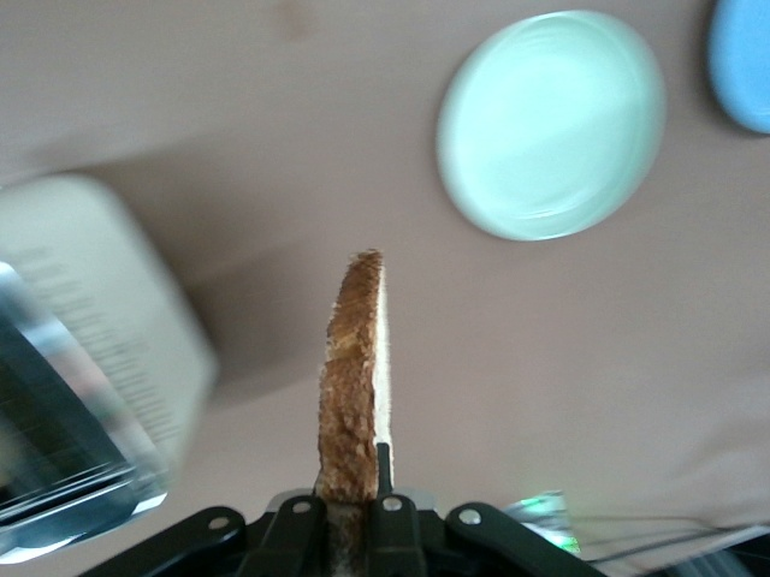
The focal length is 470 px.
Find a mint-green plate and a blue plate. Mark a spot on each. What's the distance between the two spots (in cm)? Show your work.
Mint-green plate: at (550, 122), depth ~ 44.0 cm
Blue plate: at (744, 61), depth ~ 43.7 cm
Gap in the image plane ~ 19.0 cm
Depth gap = 44.0 - 43.7 = 0.3 cm
Total distance = sqrt(gap in the image plane**2 + depth gap**2) = sqrt(19.0**2 + 0.3**2) = 19.0 cm
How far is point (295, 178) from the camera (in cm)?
43.6
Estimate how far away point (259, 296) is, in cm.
47.9
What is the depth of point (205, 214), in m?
0.44
